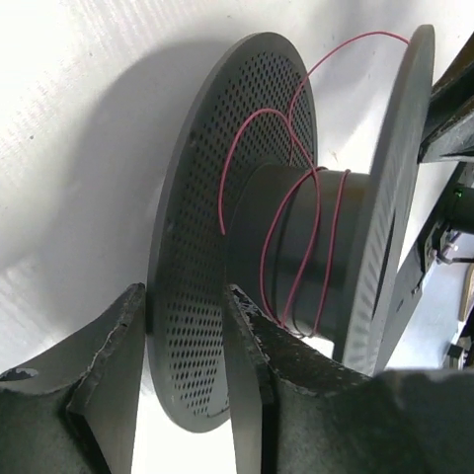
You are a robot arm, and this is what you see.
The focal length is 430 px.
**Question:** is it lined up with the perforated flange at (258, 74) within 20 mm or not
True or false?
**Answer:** false

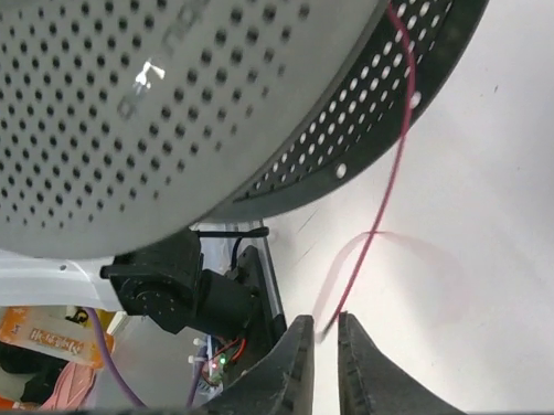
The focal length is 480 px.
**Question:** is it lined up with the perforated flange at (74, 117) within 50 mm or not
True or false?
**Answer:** false

